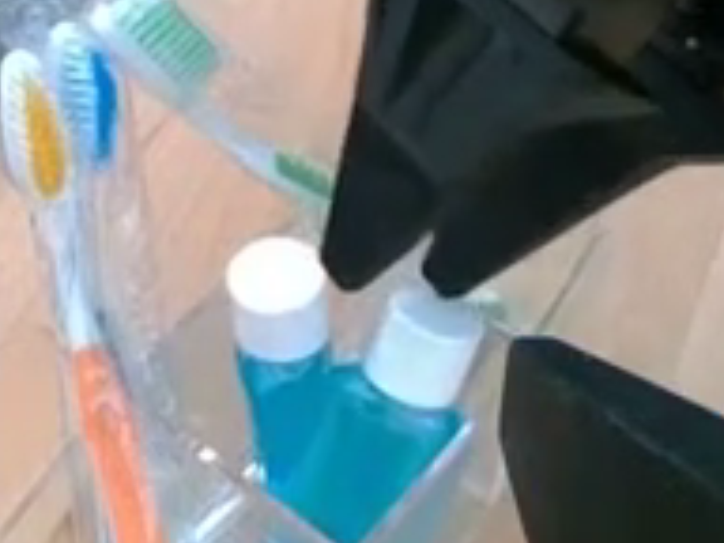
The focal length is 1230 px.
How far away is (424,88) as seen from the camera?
23.3cm

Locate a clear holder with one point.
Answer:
(228, 533)

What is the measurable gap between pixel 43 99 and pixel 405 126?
0.068 metres

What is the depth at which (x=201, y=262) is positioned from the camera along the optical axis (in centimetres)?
40.1

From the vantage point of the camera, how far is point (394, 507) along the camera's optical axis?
11.26 inches

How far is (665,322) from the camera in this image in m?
0.391

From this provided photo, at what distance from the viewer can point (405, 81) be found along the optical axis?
0.767ft

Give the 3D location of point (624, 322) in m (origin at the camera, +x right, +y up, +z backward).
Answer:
(0.076, -0.014, -0.391)

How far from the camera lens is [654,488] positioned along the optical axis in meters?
0.087

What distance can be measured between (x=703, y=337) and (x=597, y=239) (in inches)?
1.74

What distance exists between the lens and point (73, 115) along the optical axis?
8.58 inches

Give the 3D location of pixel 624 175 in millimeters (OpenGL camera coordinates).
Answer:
(54, 21, -272)

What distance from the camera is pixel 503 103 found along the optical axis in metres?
0.223
